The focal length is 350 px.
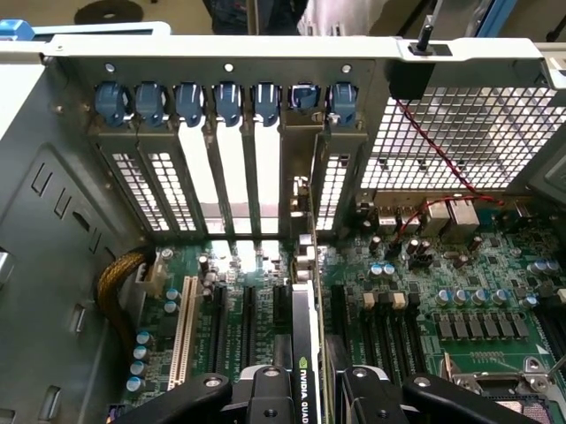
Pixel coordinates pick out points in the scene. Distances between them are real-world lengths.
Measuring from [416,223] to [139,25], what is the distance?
0.40m

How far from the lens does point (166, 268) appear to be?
255 millimetres

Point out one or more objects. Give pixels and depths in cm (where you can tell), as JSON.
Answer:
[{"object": "gpu", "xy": [308, 349]}, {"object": "motherboard", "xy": [441, 292], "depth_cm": 24.6}]

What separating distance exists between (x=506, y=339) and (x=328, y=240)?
0.454 feet

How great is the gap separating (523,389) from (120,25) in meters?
0.54

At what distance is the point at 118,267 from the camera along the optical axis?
0.599 ft

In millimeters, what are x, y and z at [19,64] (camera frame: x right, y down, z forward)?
(-115, -66, 151)

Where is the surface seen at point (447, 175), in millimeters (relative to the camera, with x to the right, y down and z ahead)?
(117, -29, 245)

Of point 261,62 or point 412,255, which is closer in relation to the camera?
point 261,62

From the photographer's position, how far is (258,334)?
9.14 inches

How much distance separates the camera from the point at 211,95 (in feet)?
0.59

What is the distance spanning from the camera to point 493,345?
230mm

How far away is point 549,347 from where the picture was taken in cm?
23.0

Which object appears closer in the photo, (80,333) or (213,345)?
(80,333)

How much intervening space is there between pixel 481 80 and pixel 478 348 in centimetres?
16.9

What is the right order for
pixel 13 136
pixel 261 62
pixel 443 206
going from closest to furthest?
pixel 13 136 < pixel 261 62 < pixel 443 206

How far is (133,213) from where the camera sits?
238 mm

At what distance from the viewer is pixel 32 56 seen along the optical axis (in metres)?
0.15
